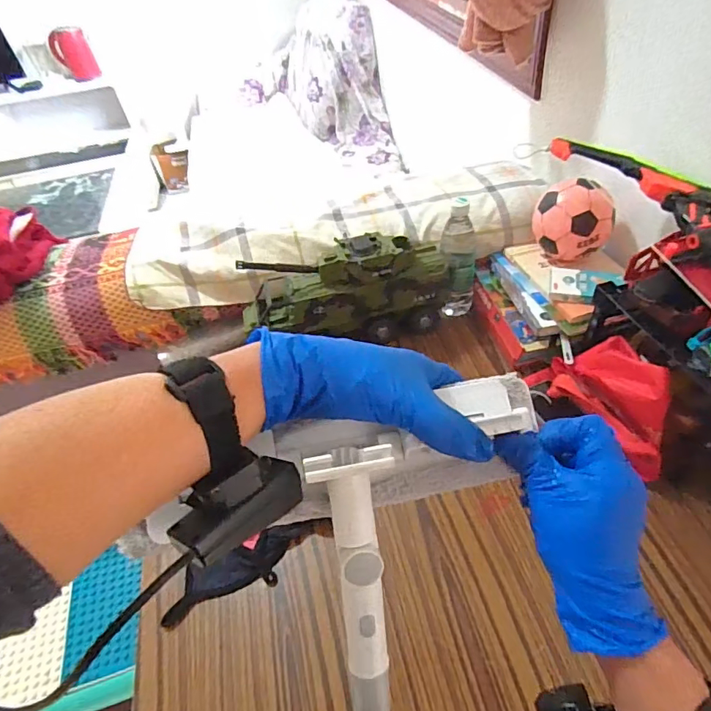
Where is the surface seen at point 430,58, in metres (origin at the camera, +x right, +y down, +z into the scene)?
(0.325, -1.263, 2.151)

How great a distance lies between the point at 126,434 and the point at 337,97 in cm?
244.9

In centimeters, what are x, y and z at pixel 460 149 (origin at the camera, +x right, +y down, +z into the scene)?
(46.8, -89.7, 217.5)

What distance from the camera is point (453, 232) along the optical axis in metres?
0.849

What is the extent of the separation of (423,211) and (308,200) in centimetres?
119.3

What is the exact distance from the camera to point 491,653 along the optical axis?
533 mm

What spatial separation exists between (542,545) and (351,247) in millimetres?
625

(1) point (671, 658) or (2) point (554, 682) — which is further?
(2) point (554, 682)

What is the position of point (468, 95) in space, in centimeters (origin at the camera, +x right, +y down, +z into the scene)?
(48.2, -109.3, 211.0)

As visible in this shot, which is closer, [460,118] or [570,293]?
[570,293]

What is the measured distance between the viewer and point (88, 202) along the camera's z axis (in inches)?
92.11

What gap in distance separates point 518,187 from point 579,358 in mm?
376

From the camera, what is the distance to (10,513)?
184 mm

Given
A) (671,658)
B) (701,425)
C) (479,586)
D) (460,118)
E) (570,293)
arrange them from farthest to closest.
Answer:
(460,118) > (570,293) > (701,425) > (479,586) > (671,658)

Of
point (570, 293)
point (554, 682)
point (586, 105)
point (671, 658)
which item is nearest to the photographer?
point (671, 658)

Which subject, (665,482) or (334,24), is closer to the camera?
(665,482)

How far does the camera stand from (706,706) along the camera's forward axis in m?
0.246

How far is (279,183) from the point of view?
2182 mm

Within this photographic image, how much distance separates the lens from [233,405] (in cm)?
25.4

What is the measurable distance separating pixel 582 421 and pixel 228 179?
2.313 m

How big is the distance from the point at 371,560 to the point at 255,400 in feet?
0.395

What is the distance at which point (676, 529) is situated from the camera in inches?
23.93

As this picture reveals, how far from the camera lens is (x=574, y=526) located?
279 mm
